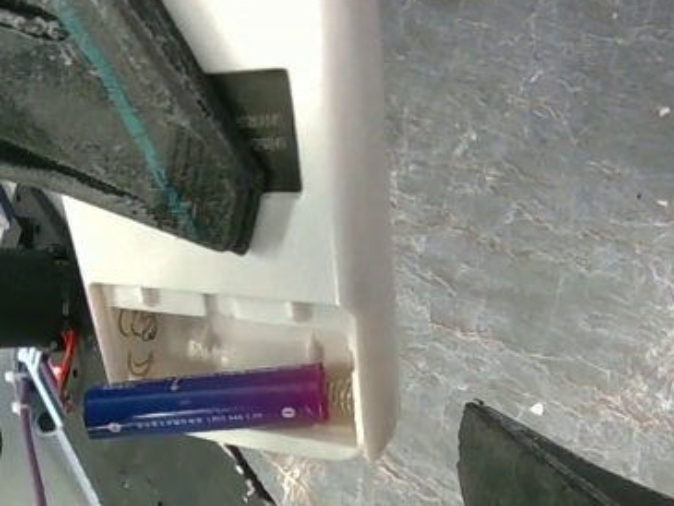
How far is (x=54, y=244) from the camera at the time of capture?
19.48 inches

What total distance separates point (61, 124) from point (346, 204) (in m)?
0.043

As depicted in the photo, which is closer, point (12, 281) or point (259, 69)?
point (259, 69)

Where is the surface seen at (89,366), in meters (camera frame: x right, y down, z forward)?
(-0.148, 0.067, 0.457)

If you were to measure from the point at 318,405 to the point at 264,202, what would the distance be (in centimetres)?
3.6

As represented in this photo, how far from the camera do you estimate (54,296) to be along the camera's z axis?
46.4cm

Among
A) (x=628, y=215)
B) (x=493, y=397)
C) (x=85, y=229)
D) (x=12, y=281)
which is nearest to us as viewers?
(x=85, y=229)

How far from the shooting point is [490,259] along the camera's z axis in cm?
28.1

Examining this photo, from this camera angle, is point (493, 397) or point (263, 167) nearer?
point (263, 167)

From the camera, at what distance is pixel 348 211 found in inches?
4.44

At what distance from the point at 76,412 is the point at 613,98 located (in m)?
0.361

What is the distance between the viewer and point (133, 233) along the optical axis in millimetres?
126

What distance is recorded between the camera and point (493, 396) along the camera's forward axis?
0.910 ft

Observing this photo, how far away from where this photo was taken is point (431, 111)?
303mm

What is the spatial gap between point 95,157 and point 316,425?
5.7 centimetres

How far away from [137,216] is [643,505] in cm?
7.8

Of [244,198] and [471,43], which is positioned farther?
[471,43]

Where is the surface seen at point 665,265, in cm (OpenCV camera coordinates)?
(9.2, 0.4, 24.1)

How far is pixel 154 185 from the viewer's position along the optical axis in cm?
11.3

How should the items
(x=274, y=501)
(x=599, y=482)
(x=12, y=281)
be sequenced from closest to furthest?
(x=599, y=482) → (x=274, y=501) → (x=12, y=281)

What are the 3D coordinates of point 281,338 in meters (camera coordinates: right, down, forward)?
(-0.009, 0.014, 0.131)

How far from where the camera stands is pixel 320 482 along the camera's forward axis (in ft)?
1.093

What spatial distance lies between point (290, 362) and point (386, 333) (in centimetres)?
1.8
